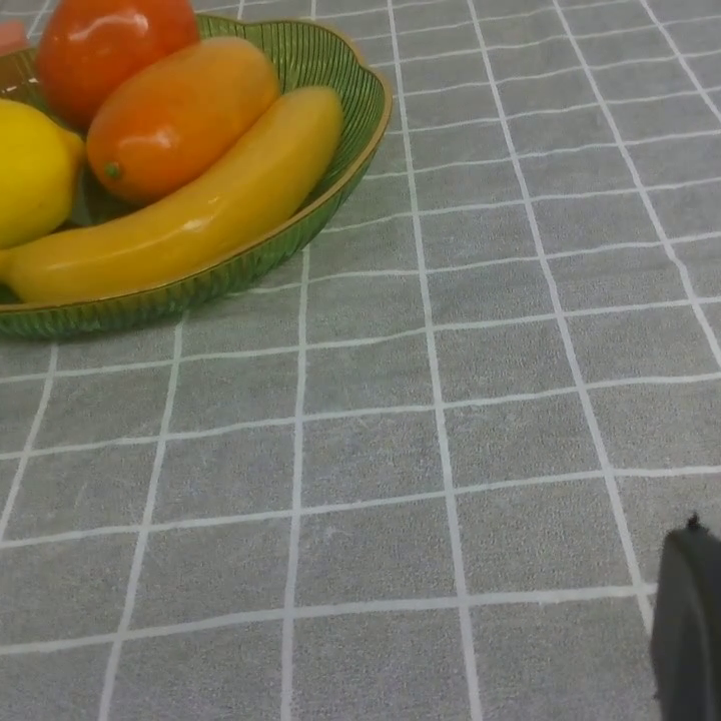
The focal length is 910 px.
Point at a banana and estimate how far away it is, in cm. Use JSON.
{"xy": [124, 256], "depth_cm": 34.1}
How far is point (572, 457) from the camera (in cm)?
28.2
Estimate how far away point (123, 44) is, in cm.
41.7
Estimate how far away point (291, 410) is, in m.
0.315
